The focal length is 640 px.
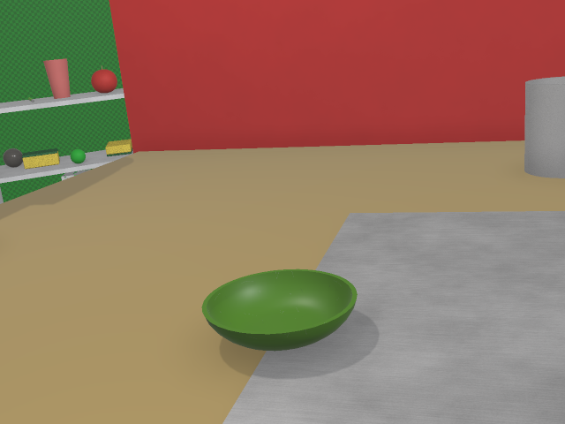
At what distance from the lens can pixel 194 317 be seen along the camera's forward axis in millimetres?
450

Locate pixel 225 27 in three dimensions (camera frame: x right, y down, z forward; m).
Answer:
(-0.093, -0.301, 1.041)

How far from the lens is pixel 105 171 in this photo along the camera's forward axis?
3.303ft

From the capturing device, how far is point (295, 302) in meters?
0.44

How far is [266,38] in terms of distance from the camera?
3.356ft

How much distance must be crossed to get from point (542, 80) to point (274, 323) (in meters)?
0.52

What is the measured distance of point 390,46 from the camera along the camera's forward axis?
3.153ft

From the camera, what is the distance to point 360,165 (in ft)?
2.88

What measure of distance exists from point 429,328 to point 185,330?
6.33 inches

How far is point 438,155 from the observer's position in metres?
0.90

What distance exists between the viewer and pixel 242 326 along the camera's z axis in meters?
0.42

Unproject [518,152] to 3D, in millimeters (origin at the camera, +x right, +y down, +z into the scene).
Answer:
(320, -81, 864)

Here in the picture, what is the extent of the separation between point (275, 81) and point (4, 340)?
0.69 m

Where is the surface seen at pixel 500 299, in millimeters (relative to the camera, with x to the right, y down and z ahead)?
(147, 59, 430)

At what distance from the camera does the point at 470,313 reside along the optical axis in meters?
0.41
